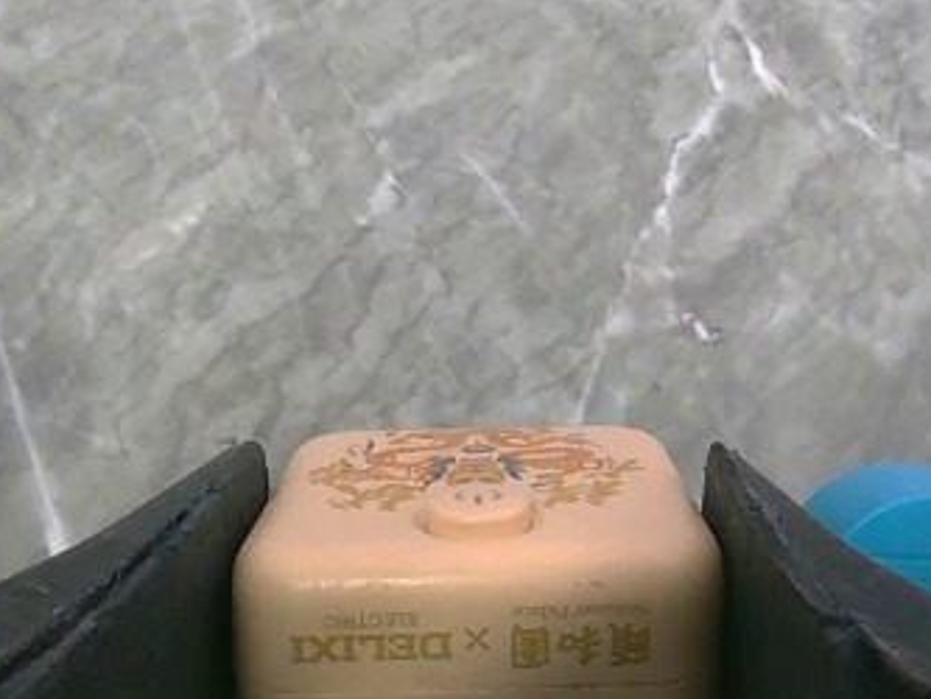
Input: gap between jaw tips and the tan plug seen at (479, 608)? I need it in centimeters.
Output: 3.9 centimeters in a straight line.
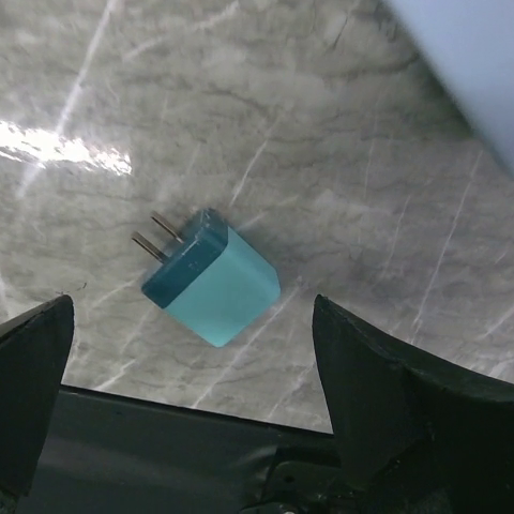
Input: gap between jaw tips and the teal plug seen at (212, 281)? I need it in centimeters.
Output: 2.1 centimeters in a straight line.
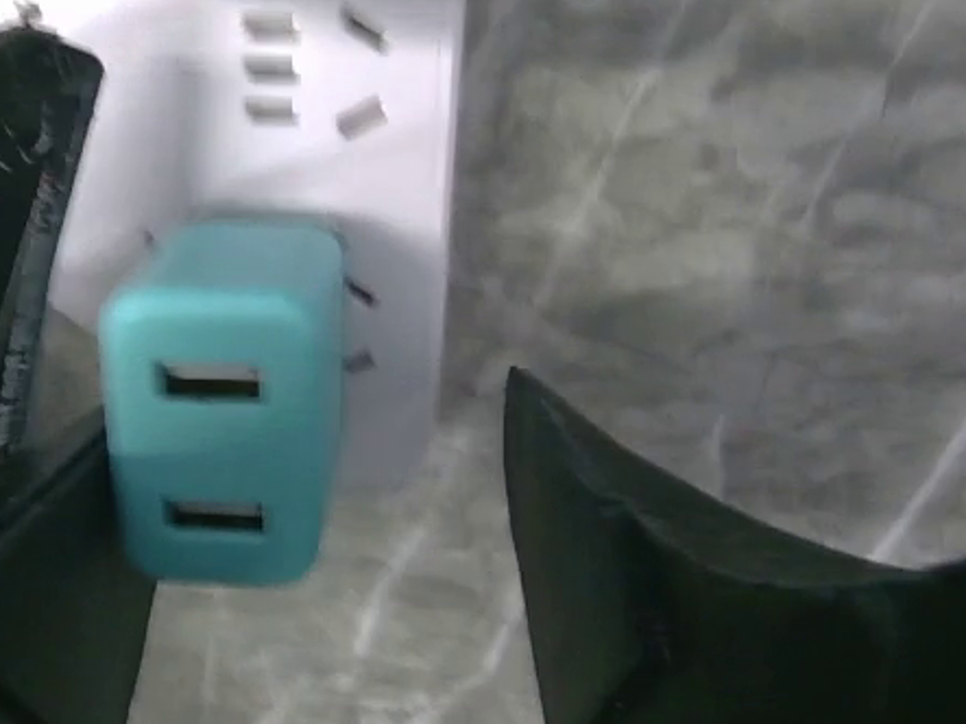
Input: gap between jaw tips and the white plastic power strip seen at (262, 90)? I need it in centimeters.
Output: 5.3 centimeters in a straight line.
